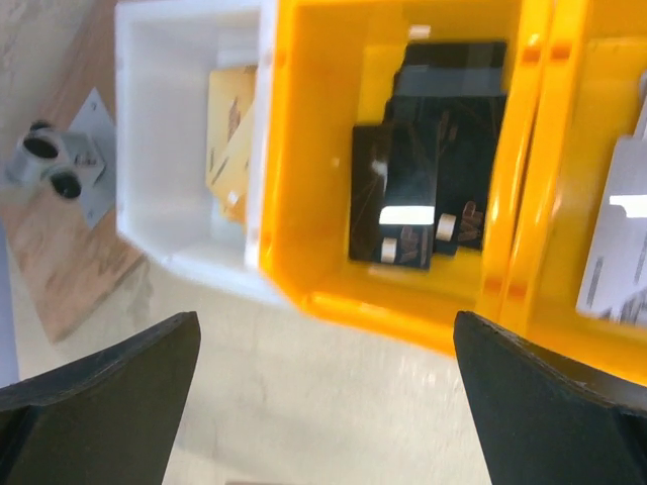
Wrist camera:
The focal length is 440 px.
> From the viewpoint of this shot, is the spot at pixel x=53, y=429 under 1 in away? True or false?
false
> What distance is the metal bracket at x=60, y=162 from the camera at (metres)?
Depth: 0.39 m.
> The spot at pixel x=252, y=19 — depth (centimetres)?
Maybe 24 cm.
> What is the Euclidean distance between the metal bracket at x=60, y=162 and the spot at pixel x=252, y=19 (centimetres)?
25 cm
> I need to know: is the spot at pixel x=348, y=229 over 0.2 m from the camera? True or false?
true
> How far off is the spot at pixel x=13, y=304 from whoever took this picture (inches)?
Roughly 23 in.
